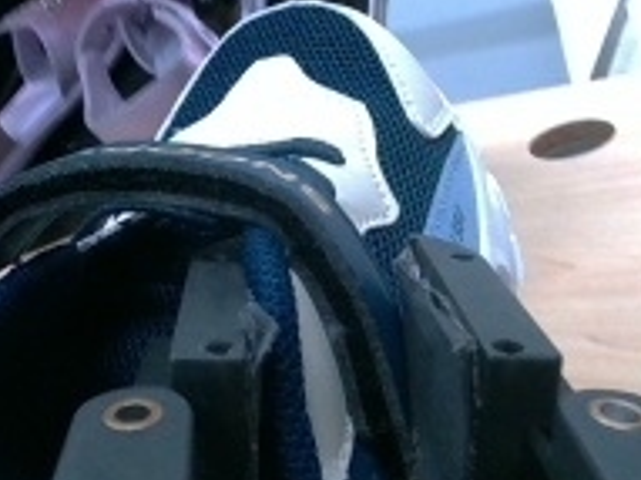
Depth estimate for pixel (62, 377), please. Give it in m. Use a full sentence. The range from the camera to pixel (62, 377) is 0.119 m.
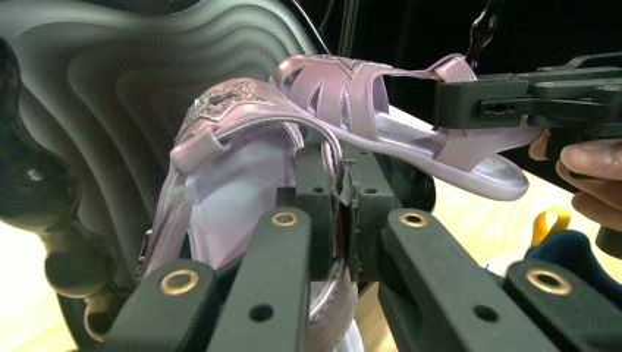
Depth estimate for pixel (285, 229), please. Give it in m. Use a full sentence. The range from the camera to pixel (285, 229) is 0.075 m.
